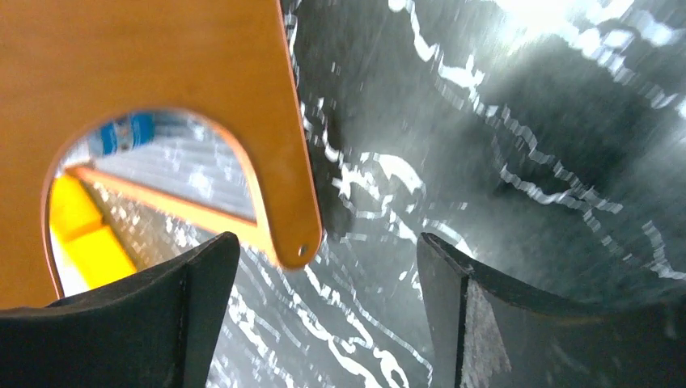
Operator: Is it more than 0.076 metres from the camera to the spot at pixel (6, 203)?
Robot: Yes.
Operator: How far is it from the spot at pixel (398, 190) over to the spot at pixel (267, 93) (meters)?
Robot: About 0.086 metres.
Operator: Depth ordering question: the spot at pixel (496, 123) in front of the spot at pixel (398, 190) relative to the camera?
Robot: Yes.
Operator: Tell me the distance between the camera and the spot at pixel (103, 63). In meters, please.
Robot: About 0.131 metres.
Operator: Check if the spot at pixel (324, 170) is closer to camera than the spot at pixel (209, 74).
Robot: No.
Operator: Next, the distance between the spot at pixel (209, 74) and the spot at pixel (324, 170). In meters, please.
Robot: About 0.084 metres.
Operator: For this image, determine the depth of the spot at pixel (267, 93). In meters, please.
Robot: About 0.185 metres.
